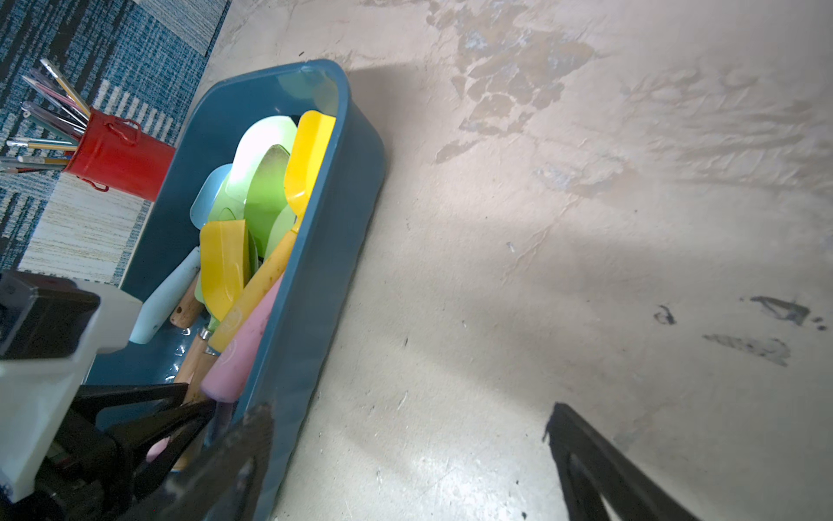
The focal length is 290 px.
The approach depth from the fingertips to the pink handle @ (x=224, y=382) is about 77 millimeters.
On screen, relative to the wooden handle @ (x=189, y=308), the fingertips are lower.
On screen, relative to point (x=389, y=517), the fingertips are higher.
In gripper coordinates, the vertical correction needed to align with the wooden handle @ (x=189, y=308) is 98 millimeters down.
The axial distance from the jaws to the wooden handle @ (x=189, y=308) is 196 millimeters.
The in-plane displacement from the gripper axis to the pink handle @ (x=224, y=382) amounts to 127 millimeters to the left and 69 millimeters down.
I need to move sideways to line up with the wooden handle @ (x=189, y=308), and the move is 243 millimeters to the left.
